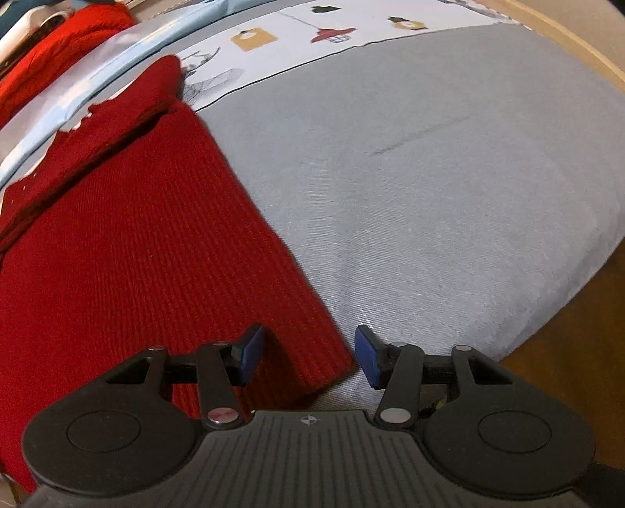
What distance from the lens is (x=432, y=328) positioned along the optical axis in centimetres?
15.9

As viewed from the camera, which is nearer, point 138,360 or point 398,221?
point 138,360

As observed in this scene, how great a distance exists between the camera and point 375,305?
171 mm

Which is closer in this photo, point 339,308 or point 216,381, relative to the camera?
point 216,381

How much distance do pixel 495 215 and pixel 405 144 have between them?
0.307 ft

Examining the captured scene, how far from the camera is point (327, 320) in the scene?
0.551 feet

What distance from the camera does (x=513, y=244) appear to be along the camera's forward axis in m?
0.169

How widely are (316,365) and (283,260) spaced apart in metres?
0.072

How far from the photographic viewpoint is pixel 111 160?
281 mm

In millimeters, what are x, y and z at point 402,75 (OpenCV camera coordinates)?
(103, -213, 267)

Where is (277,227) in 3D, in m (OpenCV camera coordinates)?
(-0.024, -0.027, 0.208)

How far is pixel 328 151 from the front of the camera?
0.757 ft

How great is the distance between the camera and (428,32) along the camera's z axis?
1.038 ft

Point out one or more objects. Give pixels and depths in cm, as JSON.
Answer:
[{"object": "pale blue strip", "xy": [97, 63], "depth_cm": 50.7}, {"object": "grey sheet", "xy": [429, 195], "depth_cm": 19.7}]

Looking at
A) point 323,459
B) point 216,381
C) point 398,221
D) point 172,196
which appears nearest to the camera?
point 323,459

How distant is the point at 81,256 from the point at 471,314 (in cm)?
33.0

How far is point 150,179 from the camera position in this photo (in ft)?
0.811

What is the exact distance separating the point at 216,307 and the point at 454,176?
0.643 feet
